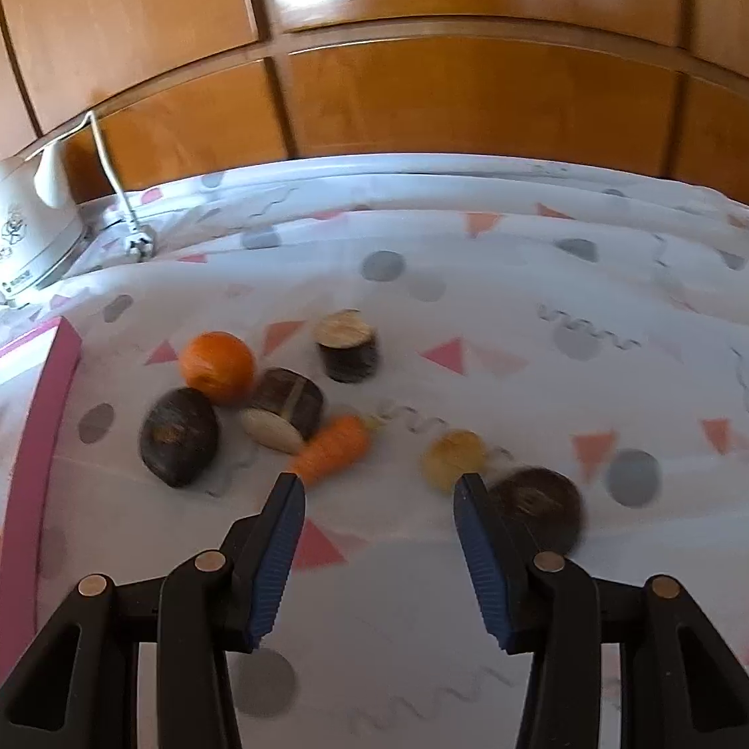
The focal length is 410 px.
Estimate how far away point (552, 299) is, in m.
0.243
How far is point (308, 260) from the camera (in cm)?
28.4
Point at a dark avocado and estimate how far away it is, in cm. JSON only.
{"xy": [179, 438], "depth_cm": 17.6}
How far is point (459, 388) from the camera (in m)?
0.210
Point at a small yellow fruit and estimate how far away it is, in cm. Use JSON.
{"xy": [453, 456], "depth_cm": 16.5}
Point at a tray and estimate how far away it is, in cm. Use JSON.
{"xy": [48, 415], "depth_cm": 20.4}
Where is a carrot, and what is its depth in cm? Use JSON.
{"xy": [333, 448], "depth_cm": 17.7}
